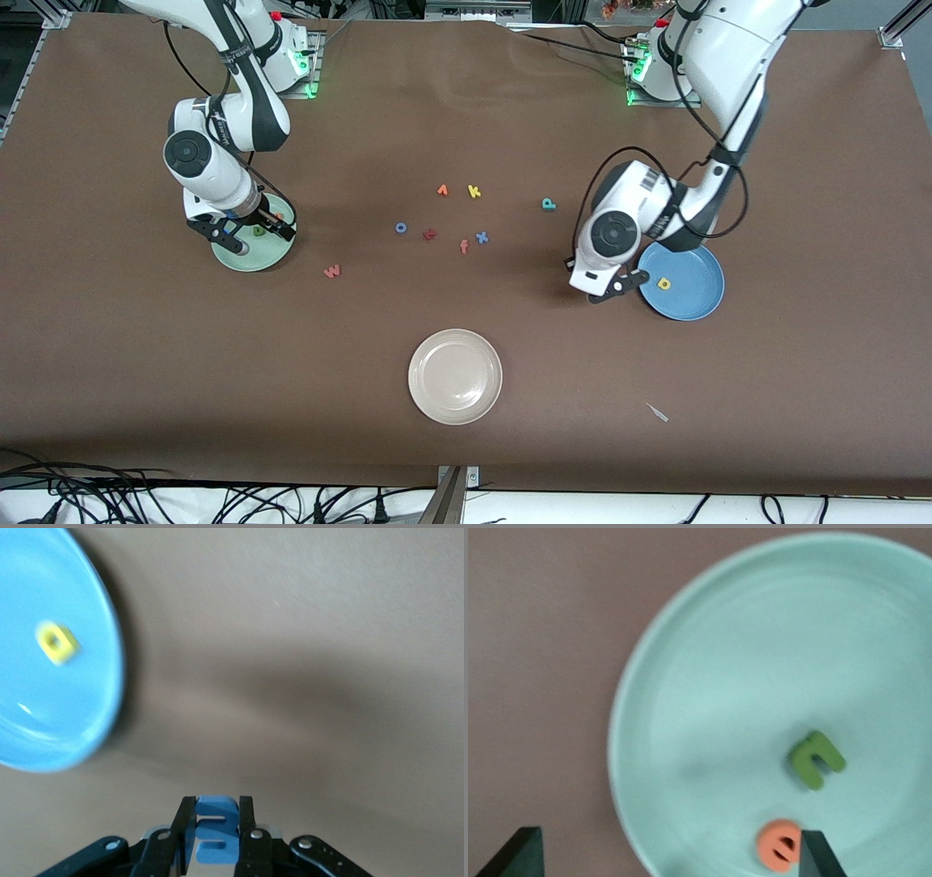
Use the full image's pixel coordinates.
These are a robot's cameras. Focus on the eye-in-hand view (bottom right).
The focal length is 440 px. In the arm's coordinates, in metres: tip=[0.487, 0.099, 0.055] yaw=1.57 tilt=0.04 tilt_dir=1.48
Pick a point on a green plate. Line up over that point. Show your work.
Green plate: pixel (713, 690)
Spot straight below the gripper: (676, 785)
Gap right in the picture ≈ 0.019 m
Gap up in the picture ≈ 0.048 m
Picture right, in the arm's axes = (cos(yaw), sin(yaw)) = (cos(1.57), sin(1.57)) = (0.001, 1.000)
Picture up, in the arm's axes = (-sin(yaw), cos(yaw)) = (-1.000, 0.001)
Move = gap right × picture right + gap up × picture up = 0.019 × (0.001, 1.000) + 0.048 × (-1.000, 0.001) = (-0.048, 0.019) m
Target = tip + move = (0.487, 0.099) + (-0.048, 0.019) = (0.439, 0.118) m
Length of the move = √((-0.048)² + 0.019²) = 0.052 m
Lined up already (within 0.02 m)? 0.052 ≥ 0.02, so no
